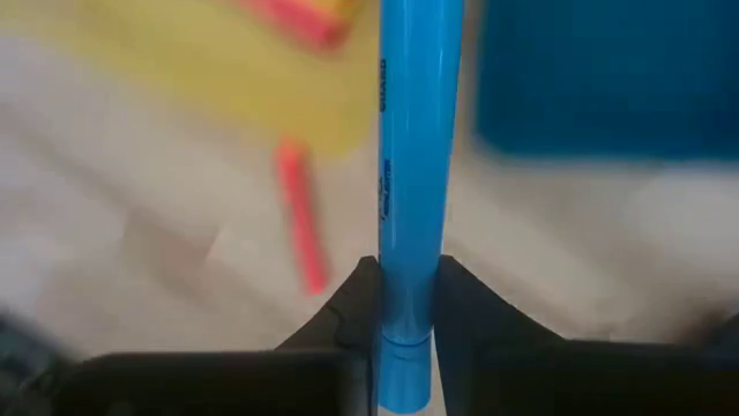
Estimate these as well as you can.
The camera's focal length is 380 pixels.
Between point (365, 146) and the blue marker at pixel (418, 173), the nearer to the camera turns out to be the blue marker at pixel (418, 173).
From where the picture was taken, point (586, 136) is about 9.5 in away.
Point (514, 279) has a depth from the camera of 11.1 in.
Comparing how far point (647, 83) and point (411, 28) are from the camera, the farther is point (647, 83).
